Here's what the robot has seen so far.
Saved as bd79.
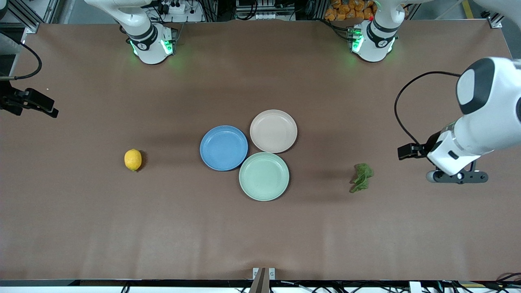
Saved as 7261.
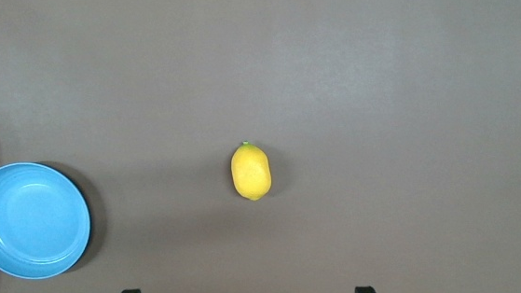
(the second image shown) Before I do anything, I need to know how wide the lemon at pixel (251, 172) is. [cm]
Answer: Approx. 5.9 centimetres
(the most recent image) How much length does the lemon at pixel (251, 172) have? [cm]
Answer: Approx. 9.2 centimetres
